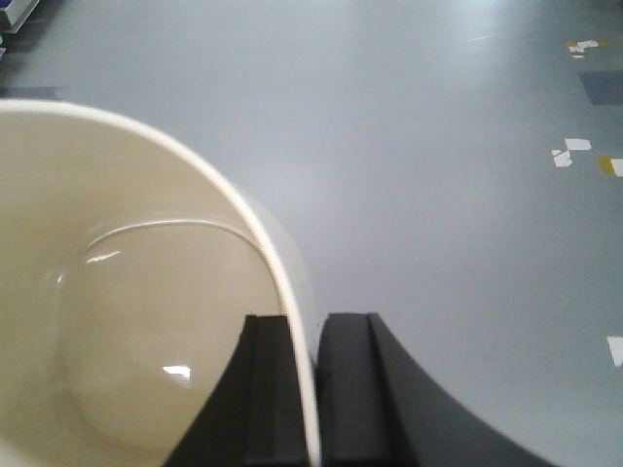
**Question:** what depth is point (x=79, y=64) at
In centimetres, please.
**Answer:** 214.8cm

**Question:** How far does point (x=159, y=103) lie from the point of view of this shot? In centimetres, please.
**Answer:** 188.8cm

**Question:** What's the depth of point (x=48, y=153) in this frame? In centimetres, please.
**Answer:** 16.7cm

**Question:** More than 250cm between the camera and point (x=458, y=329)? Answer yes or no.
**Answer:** no

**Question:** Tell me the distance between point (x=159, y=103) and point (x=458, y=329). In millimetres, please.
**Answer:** 1390mm

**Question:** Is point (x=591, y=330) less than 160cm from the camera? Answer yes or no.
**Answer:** yes

